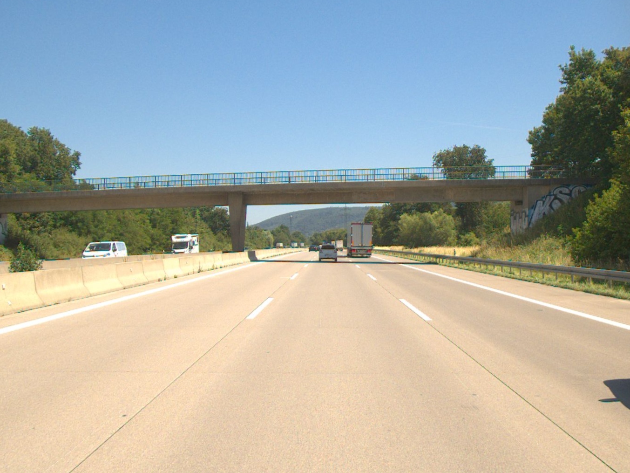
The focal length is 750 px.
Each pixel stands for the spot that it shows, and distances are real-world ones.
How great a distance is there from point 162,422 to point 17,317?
1042cm

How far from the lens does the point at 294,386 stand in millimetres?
8322

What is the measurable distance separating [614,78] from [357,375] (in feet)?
168

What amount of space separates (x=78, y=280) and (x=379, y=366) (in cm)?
1381

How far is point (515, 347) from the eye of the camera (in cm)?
1115

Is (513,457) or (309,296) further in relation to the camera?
(309,296)

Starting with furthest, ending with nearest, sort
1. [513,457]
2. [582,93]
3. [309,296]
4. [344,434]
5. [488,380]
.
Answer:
[582,93]
[309,296]
[488,380]
[344,434]
[513,457]

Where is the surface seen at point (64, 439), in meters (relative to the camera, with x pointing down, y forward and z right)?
(1.51, 5.95, -1.95)

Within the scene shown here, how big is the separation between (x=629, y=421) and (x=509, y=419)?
3.40 feet

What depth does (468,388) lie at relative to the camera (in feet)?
26.2

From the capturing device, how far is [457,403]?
7292 mm

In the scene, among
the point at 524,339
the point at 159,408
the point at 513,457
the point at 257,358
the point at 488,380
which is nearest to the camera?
the point at 513,457

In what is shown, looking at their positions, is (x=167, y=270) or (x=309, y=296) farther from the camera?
(x=167, y=270)

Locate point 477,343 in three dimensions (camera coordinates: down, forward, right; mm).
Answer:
(1597, 11673, 2555)

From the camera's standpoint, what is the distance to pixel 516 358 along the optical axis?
1021 centimetres

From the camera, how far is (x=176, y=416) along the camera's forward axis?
6.73 meters

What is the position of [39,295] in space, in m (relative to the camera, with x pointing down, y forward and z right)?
(1.34, 18.24, -6.56)

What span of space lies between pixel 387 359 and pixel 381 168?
53322mm

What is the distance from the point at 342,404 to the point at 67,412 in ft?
8.31

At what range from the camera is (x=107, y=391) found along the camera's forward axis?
7.93 m

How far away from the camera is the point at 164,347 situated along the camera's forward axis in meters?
11.2

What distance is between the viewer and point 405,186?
62.9 metres

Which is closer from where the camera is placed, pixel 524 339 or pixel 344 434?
pixel 344 434
